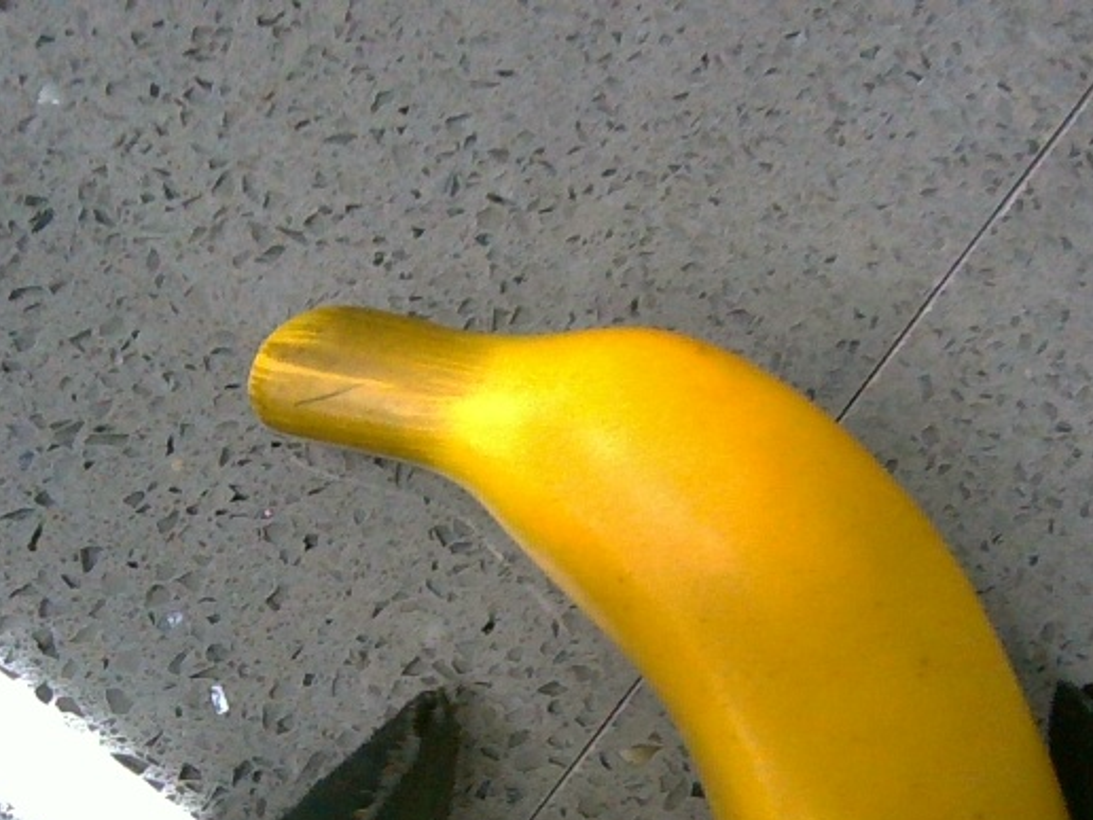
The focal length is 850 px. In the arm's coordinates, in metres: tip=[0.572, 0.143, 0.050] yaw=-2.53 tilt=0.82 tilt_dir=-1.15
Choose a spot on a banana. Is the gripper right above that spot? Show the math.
Banana: at (810, 634)
Going straight down, the gripper lands at: (724, 708)
Error right in the picture: about 0.004 m
Error up in the picture: about 0.007 m
Picture right, in the arm's axes = (cos(yaw), sin(yaw)) = (cos(-2.53), sin(-2.53)) = (-0.819, -0.574)
Picture up, in the arm's axes = (-sin(yaw), cos(yaw)) = (0.574, -0.819)
Move = error right * picture right + error up * picture up = 0.004 * (-0.819, -0.574) + 0.007 * (0.574, -0.819) = (0.001, -0.008) m
Target = tip + move = (0.572, 0.143) + (0.001, -0.008) = (0.573, 0.135) m
Length of the move = sqrt(0.001^2 + (-0.008)^2) = 0.008 m
Lined up (within 0.02 m)? 0.008 < 0.02, so yes
